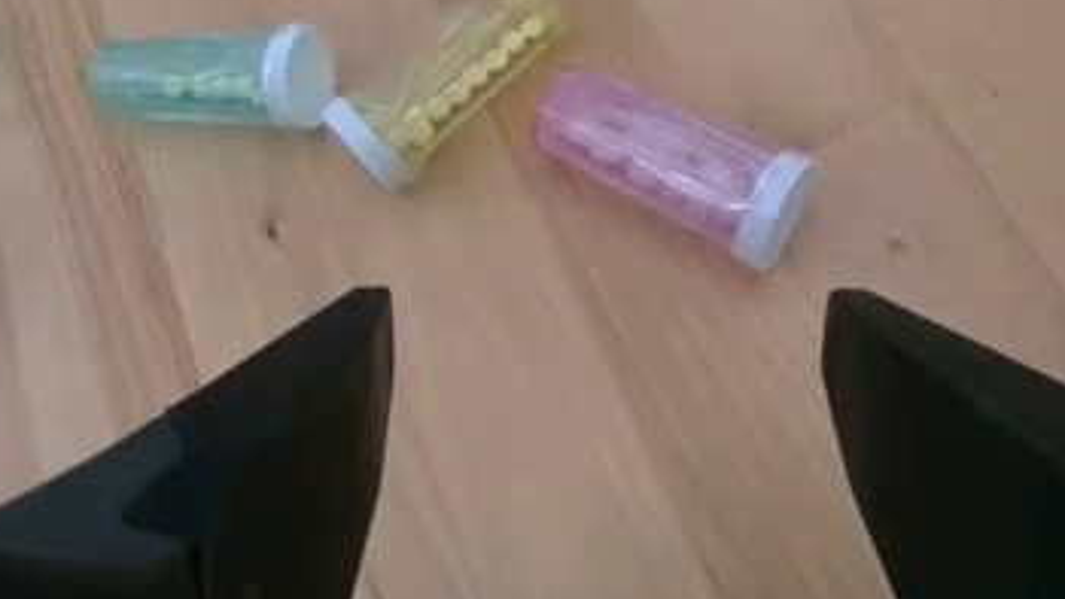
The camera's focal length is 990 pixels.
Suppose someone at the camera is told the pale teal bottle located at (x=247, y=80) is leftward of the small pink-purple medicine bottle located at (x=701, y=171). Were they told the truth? yes
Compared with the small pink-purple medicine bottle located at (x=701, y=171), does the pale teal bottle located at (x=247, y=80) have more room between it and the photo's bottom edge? yes
